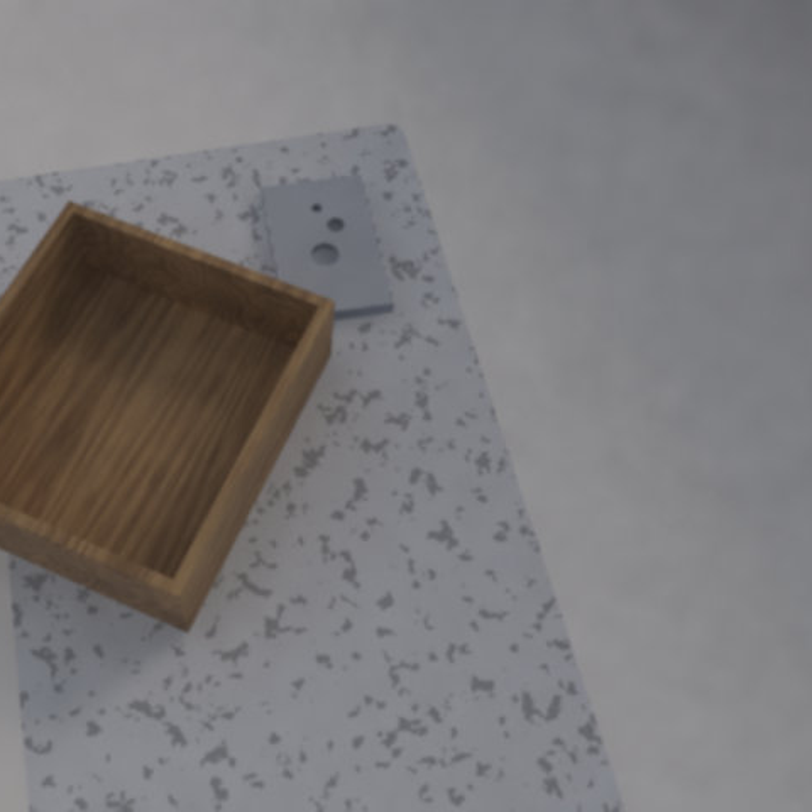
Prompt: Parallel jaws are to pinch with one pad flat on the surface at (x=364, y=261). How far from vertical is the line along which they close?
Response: 0°

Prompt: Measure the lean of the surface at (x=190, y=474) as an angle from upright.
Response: 90°

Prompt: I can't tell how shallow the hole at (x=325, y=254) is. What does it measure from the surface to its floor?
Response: 0.6cm

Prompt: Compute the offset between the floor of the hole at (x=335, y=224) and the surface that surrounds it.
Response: 0.6cm

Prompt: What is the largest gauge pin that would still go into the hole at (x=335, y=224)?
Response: 1.1cm

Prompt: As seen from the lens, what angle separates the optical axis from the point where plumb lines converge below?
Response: 30°

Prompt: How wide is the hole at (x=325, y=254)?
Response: 1.7cm

